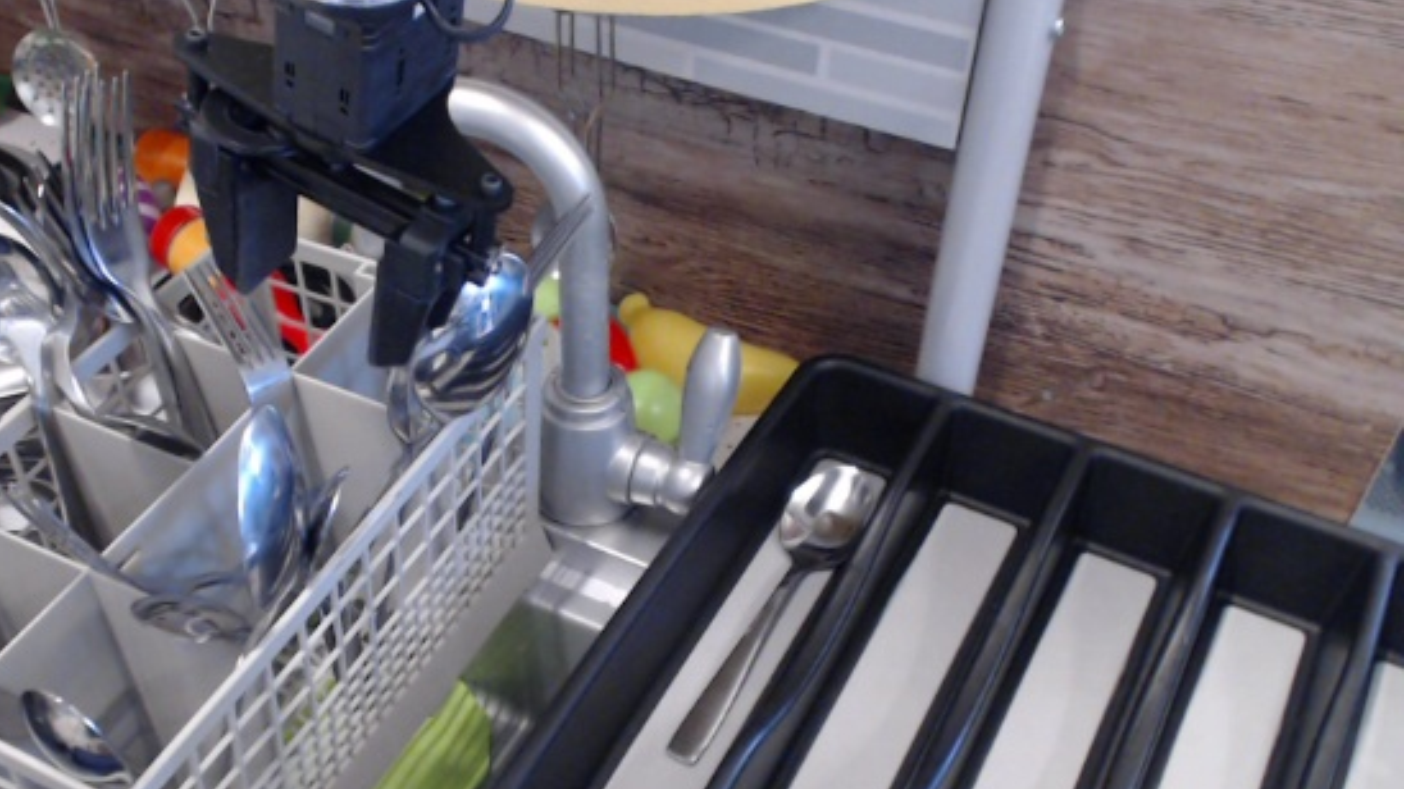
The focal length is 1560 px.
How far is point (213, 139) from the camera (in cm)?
41.4
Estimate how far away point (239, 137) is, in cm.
42.0
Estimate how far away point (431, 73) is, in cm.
40.8
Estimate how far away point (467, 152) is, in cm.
40.4
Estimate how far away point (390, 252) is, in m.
0.407
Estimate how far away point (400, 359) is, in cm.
43.7
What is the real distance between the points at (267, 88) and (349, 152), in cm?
3.1
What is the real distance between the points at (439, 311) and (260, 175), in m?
0.062
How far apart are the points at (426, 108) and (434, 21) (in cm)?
2.5
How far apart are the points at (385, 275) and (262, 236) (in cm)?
6.1
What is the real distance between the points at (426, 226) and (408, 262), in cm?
1.0
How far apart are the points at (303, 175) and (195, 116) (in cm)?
3.2
